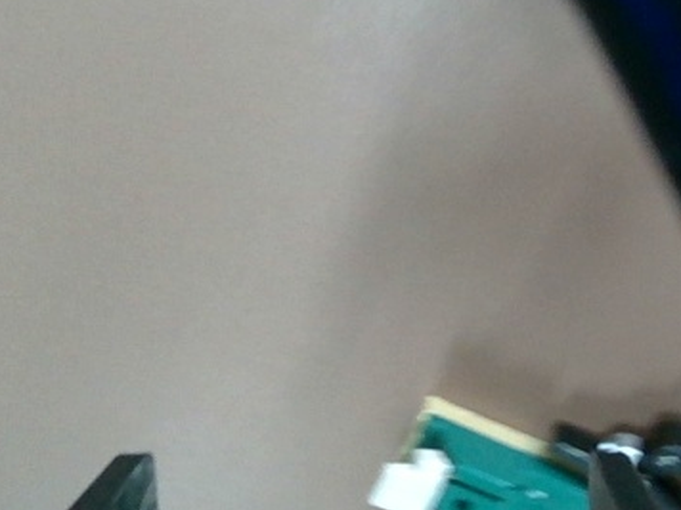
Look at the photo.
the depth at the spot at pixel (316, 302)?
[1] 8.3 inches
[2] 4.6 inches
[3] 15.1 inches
[3]
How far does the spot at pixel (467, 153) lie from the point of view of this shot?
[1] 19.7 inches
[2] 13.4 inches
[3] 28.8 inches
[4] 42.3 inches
[2]
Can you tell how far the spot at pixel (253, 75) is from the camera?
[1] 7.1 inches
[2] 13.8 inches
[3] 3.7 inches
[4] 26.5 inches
[2]
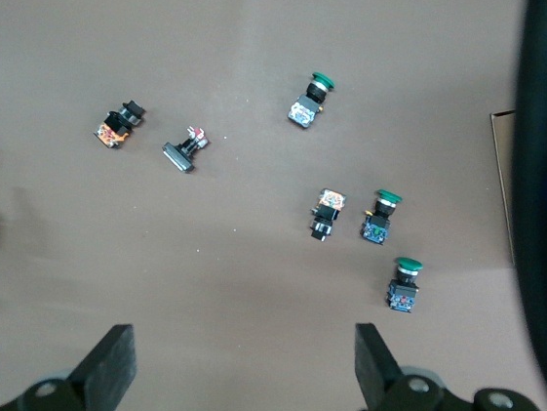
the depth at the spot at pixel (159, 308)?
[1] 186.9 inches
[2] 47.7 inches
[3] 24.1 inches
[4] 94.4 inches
[3]
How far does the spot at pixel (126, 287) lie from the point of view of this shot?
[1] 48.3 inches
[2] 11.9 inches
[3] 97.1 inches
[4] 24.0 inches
[4]
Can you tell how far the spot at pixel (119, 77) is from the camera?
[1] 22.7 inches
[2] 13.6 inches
[1]
